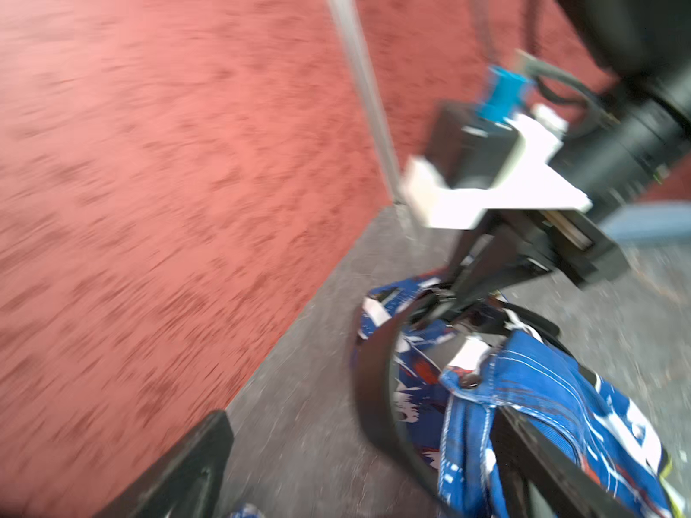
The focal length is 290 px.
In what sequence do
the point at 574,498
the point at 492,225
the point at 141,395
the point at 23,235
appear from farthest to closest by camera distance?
1. the point at 141,395
2. the point at 23,235
3. the point at 492,225
4. the point at 574,498

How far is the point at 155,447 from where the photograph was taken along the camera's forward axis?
1.710ft

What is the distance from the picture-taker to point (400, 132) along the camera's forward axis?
826 mm

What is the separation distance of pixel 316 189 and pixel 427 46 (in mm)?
397

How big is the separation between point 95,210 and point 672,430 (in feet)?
2.499

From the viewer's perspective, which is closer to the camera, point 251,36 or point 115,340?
point 115,340

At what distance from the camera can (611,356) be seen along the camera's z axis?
1.241 feet

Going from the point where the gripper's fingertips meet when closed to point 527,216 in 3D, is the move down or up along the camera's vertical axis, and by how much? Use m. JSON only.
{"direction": "up", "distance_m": 0.074}

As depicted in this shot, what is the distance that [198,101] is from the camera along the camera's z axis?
0.507 meters

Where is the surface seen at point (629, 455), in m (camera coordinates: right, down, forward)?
(0.201, 0.130, 0.195)

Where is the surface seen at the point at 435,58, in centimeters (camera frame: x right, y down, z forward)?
(20.8, -43.3, 65.7)

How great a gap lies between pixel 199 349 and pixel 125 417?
0.435 feet

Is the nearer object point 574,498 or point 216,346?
point 574,498

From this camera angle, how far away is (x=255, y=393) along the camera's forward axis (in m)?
0.583

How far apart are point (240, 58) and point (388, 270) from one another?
1.643ft

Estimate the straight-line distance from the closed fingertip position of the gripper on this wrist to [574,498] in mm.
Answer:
56

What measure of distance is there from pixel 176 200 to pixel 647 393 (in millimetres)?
712

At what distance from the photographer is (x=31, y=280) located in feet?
1.274

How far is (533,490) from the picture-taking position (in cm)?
7.6

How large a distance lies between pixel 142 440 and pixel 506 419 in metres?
0.617

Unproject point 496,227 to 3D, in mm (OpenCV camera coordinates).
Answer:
(101, -20, 188)

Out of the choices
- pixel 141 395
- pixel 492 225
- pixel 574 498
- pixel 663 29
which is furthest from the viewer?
pixel 141 395

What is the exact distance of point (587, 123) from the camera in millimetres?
161

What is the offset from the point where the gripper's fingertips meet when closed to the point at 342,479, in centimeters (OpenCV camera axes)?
(-0.8, 23.8, 31.3)

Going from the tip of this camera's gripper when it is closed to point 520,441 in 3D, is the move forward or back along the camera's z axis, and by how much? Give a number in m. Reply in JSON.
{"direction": "back", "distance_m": 0.019}

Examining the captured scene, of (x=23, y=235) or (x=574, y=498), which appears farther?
(x=23, y=235)

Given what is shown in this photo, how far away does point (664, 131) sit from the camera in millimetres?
142
